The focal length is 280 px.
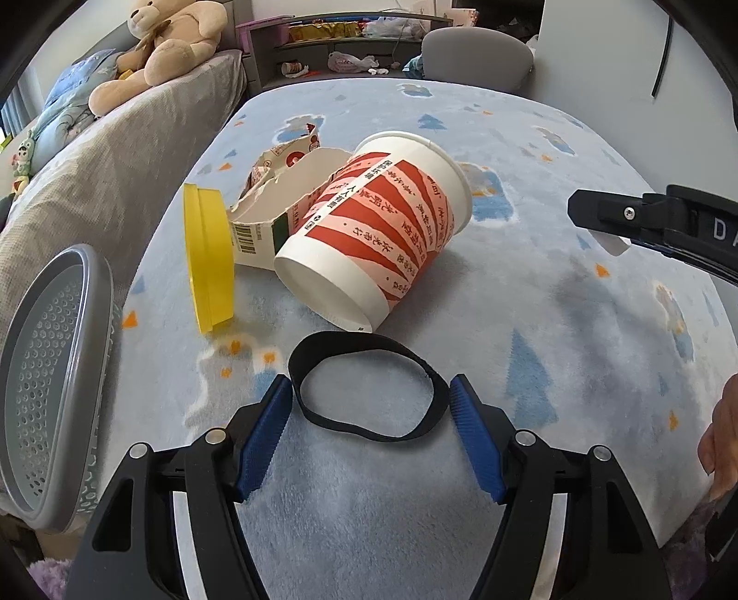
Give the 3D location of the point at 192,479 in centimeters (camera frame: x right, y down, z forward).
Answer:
(-4.7, 4.3, 5.4)

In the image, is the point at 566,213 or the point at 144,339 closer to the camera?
the point at 144,339

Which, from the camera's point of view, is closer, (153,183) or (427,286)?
(427,286)

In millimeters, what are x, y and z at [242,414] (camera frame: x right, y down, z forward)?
(-44, 34, 86)

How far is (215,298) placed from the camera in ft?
0.360

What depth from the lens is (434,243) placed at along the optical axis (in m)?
0.118

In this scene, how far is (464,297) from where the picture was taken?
0.493 ft

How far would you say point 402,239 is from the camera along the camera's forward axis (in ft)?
0.345

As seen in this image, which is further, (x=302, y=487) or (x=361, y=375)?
(x=361, y=375)

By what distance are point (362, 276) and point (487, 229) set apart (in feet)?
0.408

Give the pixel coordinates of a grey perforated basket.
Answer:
(50, 383)

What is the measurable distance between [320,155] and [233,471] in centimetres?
16.0

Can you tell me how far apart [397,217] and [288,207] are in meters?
0.054

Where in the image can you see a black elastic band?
[369, 387]

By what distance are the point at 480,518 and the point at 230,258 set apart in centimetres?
15.5

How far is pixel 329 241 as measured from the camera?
0.320 ft

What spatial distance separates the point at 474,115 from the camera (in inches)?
11.73

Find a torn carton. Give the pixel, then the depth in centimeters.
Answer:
[276,207], 12.4 centimeters

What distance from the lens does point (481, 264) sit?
0.162 meters

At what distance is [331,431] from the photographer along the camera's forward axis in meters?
0.116

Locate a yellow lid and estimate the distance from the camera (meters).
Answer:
(207, 258), 0.097 meters

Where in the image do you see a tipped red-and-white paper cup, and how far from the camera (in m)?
[373,240], 0.100 m
